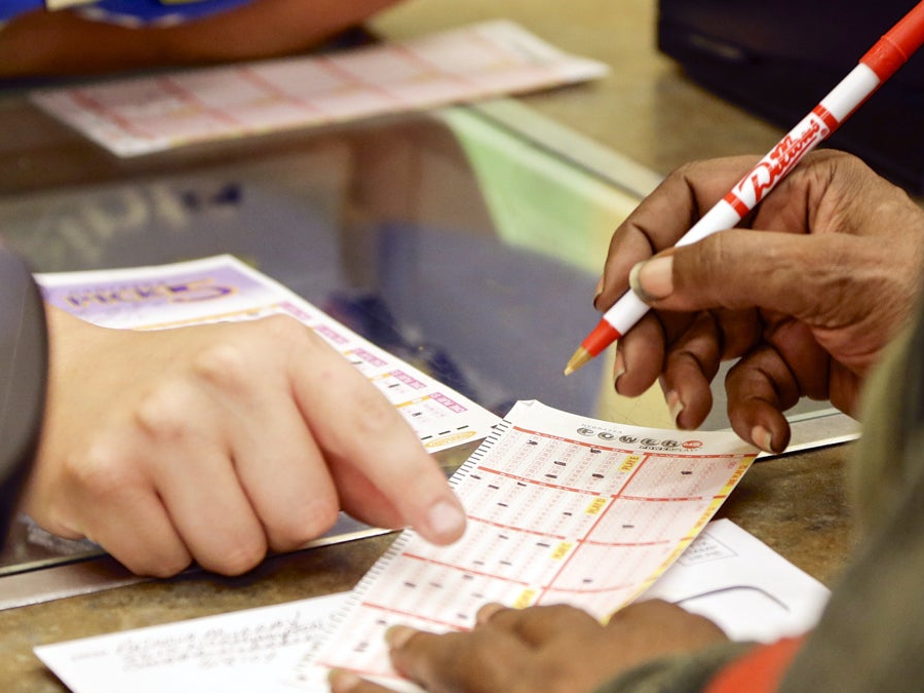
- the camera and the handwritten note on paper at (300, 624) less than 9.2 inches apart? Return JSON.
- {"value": false}
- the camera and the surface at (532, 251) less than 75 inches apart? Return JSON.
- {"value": true}
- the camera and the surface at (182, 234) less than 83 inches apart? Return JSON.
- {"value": true}
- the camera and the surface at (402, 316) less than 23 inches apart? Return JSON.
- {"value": false}
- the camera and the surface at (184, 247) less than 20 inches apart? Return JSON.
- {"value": false}
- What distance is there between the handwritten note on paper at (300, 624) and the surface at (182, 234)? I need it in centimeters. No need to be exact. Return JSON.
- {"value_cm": 32}
